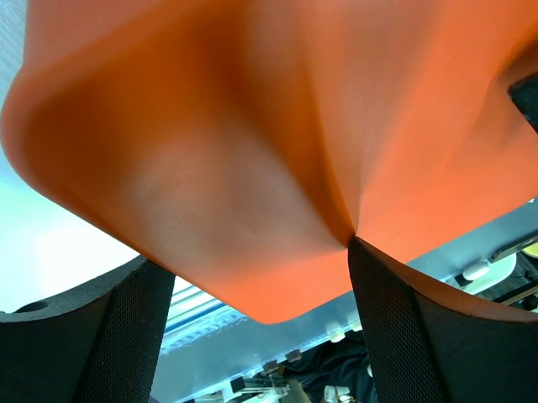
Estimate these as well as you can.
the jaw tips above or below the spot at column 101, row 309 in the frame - above
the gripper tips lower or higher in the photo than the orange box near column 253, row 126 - lower
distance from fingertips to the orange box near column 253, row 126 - 0.076 meters
